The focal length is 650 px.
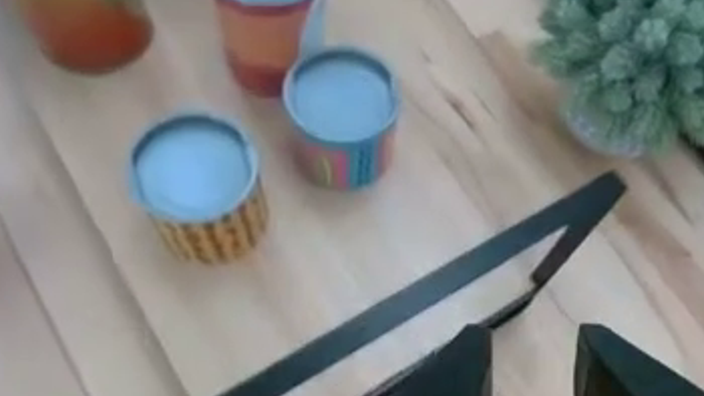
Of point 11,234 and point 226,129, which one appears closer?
point 226,129

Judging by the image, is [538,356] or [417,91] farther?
[417,91]

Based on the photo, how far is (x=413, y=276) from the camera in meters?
0.378

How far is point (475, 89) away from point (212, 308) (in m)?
0.256

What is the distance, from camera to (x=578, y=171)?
460 millimetres

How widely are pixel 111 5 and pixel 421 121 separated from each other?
206 millimetres

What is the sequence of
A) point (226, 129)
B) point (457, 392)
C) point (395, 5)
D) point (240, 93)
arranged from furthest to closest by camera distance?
point (395, 5), point (240, 93), point (226, 129), point (457, 392)

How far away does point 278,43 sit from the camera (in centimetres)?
38.9

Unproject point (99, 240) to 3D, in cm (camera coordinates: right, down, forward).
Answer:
(-15.3, 2.8, 43.3)

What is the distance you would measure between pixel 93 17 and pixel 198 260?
15.0 cm

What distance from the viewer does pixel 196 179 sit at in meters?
0.345

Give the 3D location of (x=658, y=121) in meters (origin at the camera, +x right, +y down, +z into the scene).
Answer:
(0.192, -0.049, 0.377)

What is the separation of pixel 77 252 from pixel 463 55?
0.303 meters

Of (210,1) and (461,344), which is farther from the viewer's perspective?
(210,1)

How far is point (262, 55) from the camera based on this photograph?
1.313 feet

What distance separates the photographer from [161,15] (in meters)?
0.459

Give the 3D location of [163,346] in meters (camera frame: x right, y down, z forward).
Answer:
(-0.097, 0.080, 0.360)

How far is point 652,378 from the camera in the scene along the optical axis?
73mm

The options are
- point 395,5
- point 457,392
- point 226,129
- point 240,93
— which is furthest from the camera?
point 395,5

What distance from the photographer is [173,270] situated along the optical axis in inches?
14.92

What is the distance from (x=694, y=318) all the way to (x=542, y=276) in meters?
0.136

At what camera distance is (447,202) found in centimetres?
40.1

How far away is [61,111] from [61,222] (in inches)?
2.71
